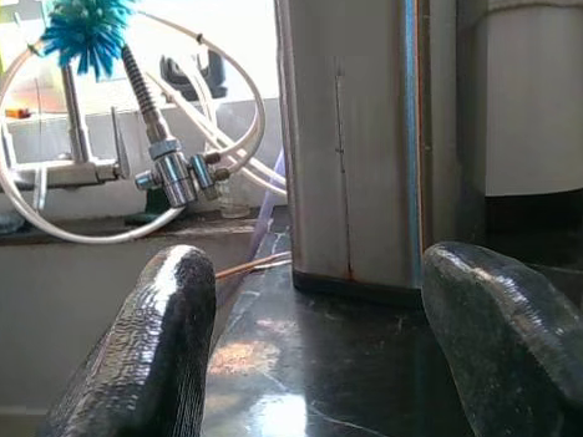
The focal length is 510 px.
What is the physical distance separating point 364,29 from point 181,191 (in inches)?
7.60

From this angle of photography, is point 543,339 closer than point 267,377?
Yes

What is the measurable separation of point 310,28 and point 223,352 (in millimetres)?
187

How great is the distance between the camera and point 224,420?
0.645 ft

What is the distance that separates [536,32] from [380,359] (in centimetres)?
28.5

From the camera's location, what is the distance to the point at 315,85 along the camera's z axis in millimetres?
293

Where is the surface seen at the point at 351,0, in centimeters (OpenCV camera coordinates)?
(3.2, -11.7, 27.2)

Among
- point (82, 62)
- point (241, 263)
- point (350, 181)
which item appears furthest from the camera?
point (241, 263)

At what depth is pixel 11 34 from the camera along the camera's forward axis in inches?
22.94

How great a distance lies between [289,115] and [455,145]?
0.100 m

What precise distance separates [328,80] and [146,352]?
24.9 centimetres

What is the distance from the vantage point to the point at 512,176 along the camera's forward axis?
15.98 inches

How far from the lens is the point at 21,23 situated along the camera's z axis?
57.6 centimetres

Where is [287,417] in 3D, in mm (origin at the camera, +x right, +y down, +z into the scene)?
(-2, 80, 199)

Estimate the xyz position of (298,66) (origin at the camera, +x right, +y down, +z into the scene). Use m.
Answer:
(0.003, -0.090, 0.298)

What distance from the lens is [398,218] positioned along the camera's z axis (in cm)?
29.1

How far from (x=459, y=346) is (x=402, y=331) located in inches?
7.34

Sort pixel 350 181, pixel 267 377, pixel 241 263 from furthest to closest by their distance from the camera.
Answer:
1. pixel 241 263
2. pixel 350 181
3. pixel 267 377

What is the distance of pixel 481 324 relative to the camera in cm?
7.8

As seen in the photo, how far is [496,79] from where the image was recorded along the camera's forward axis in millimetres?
392

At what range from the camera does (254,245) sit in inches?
19.84

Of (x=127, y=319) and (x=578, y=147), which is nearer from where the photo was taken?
(x=127, y=319)

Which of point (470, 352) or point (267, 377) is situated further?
point (267, 377)
